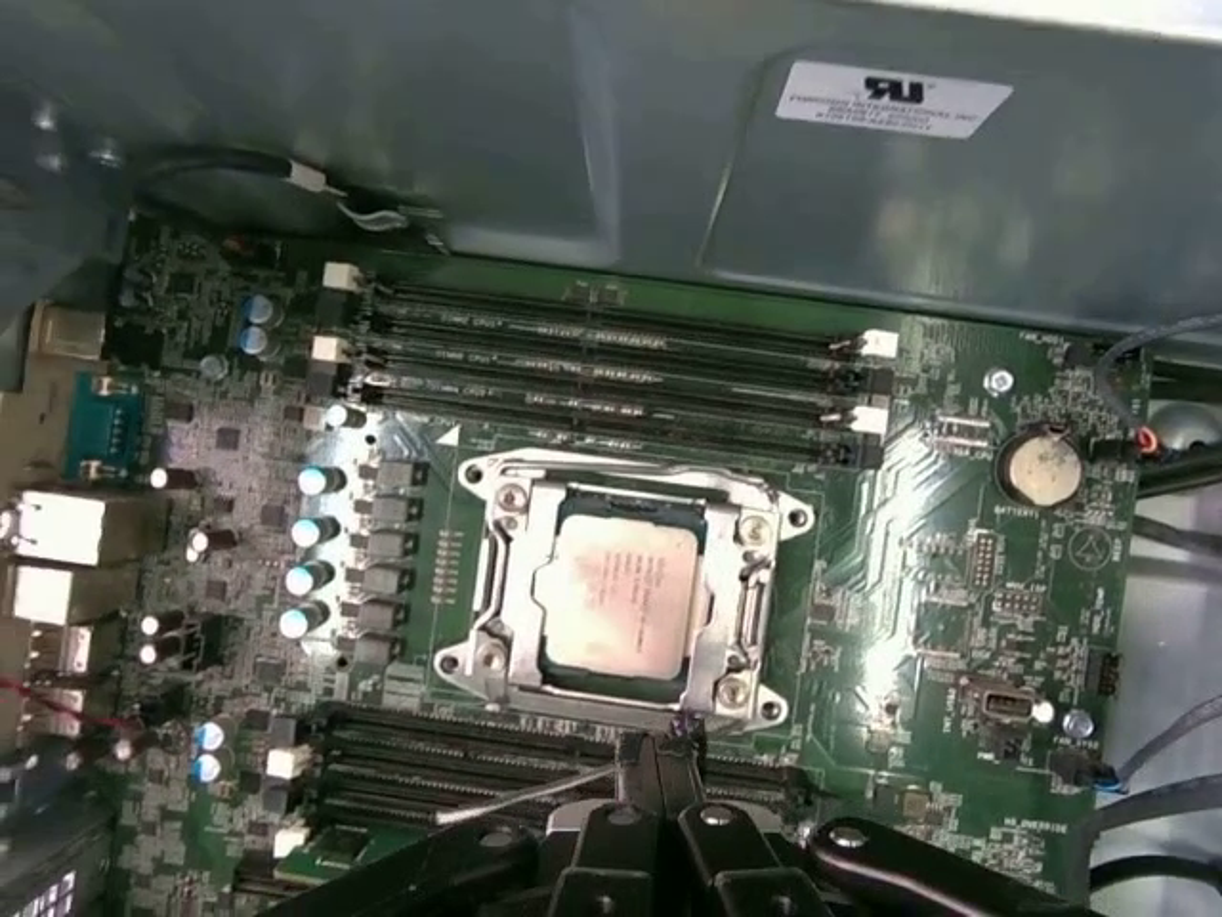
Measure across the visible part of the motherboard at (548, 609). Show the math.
Actual span ~ 28.7 cm
Endpoints: (140, 568), (1116, 667)
Span in pixels = sqrt((1116 - 140)**2 + (667 - 568)**2) = 981 px
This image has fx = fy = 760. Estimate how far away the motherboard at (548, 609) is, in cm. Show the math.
Depth = focal length * actual span / span in pixels = 760 * 28.7 / 981 = 22.2 cm
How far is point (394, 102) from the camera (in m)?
0.137
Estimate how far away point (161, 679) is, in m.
0.226
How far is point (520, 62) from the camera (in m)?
0.116
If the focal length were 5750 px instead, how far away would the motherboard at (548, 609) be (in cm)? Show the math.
Depth = focal length * actual span / span in pixels = 5750 * 28.7 / 981 = 168.2 cm
